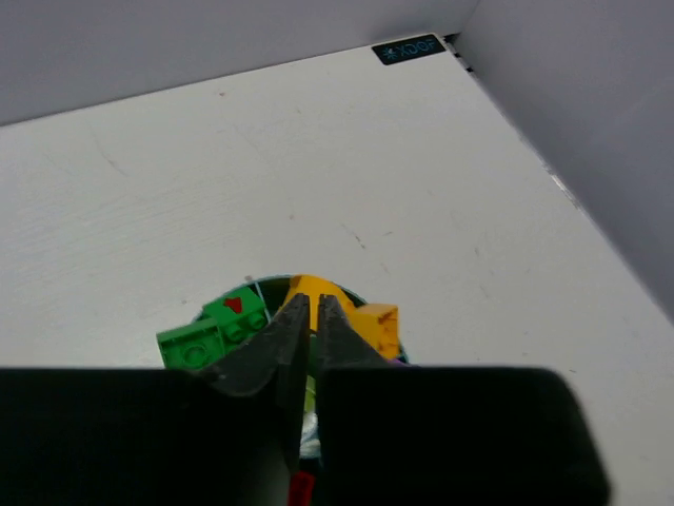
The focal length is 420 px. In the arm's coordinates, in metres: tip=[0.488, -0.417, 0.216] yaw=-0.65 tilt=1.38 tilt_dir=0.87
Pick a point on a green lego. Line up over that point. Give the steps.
Green lego: pixel (191, 347)
Where the gripper would land: (257, 394)
Error right in the image ≈ -0.046 m
Error up in the image ≈ 0.004 m
Image right, in the arm's axes = (cos(yaw), sin(yaw)) = (cos(-0.65), sin(-0.65)) = (0.796, -0.605)
Image up, in the arm's axes = (-sin(yaw), cos(yaw)) = (0.605, 0.796)
Move = error right × image right + error up × image up = -0.046 × (0.796, -0.605) + 0.004 × (0.605, 0.796) = (-0.034, 0.031) m
Goal = tip + move = (0.488, -0.417) + (-0.034, 0.031) = (0.454, -0.386) m
Length of the move = √((-0.034)² + 0.031²) = 0.046 m
Lined up already (within 0.02 m)? 0.046 ≥ 0.02, so no
